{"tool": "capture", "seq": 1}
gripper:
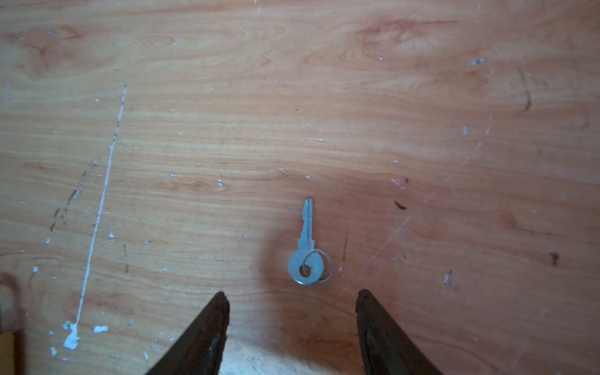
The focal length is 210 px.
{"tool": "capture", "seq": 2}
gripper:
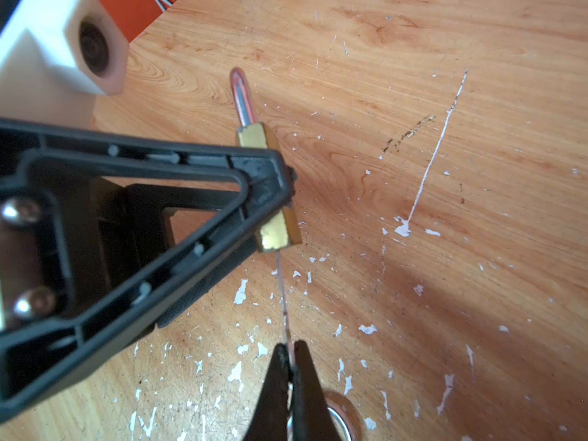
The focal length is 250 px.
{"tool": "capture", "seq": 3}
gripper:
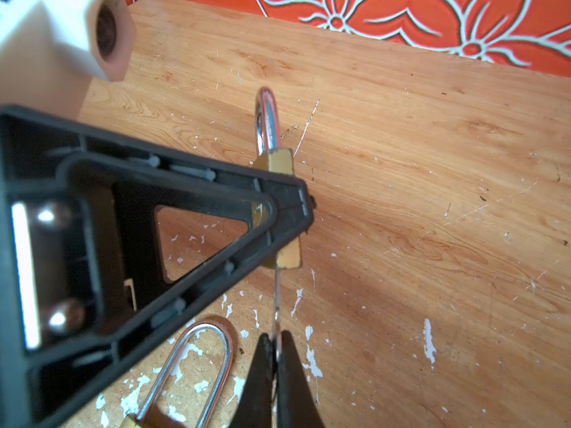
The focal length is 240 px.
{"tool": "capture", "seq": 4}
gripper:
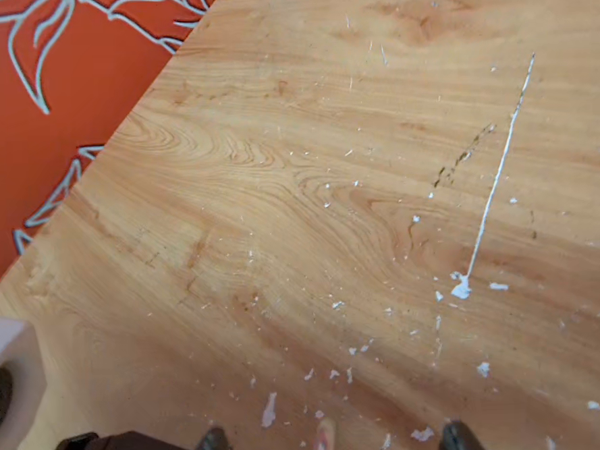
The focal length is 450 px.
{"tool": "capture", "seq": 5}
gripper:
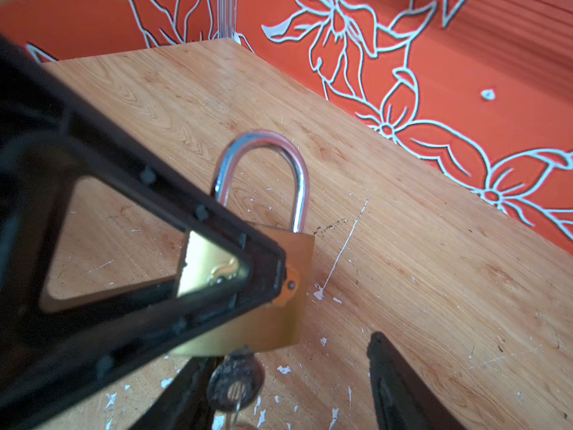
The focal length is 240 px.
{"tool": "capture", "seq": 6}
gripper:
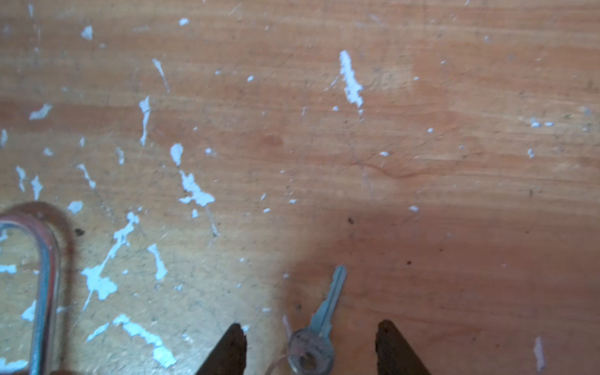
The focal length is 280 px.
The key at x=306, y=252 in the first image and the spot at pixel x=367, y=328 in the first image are 0.045 meters apart.
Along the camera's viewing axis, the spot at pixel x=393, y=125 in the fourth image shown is 0.356 meters out.
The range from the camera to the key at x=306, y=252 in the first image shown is 0.118 meters.
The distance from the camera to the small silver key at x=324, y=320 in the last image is 0.120 meters.
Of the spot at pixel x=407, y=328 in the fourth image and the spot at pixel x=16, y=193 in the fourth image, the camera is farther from the spot at pixel x=16, y=193 in the fourth image.
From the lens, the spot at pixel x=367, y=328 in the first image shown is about 0.082 meters away.
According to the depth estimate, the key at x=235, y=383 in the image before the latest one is 0.082 meters from the camera.
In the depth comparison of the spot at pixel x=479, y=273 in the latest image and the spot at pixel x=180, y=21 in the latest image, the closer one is the spot at pixel x=479, y=273 in the latest image.
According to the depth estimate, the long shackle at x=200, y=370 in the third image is 0.183 meters from the camera.
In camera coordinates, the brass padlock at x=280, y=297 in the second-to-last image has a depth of 0.086 meters.
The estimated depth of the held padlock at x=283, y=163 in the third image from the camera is 0.083 meters.
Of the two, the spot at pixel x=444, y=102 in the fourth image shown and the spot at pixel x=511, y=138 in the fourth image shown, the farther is the spot at pixel x=444, y=102 in the fourth image shown.
